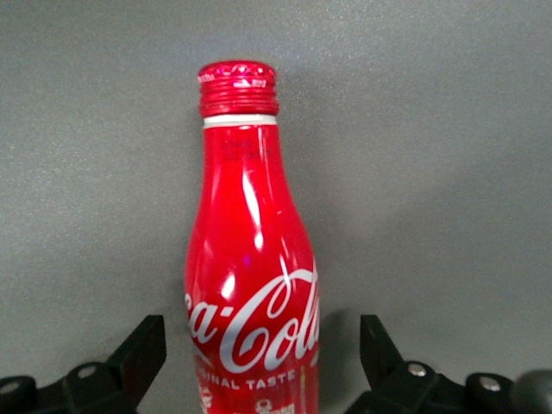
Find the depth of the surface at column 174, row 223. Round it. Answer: I'd say 6 inches.
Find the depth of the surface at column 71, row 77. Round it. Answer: I'd say 5 inches.
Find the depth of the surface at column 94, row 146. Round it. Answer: I'd say 6 inches.
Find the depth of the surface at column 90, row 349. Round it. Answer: I'd say 6 inches.
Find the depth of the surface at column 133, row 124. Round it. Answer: I'd say 6 inches.
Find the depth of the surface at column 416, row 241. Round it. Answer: I'd say 6 inches.
